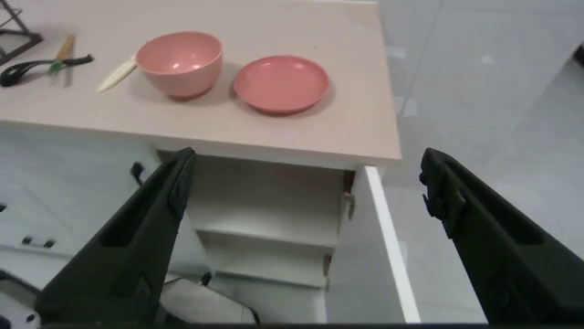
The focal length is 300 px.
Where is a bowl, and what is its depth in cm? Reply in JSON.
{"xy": [180, 62], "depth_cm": 55.1}
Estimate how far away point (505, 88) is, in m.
0.949
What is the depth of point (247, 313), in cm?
82.4
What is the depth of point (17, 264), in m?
1.083
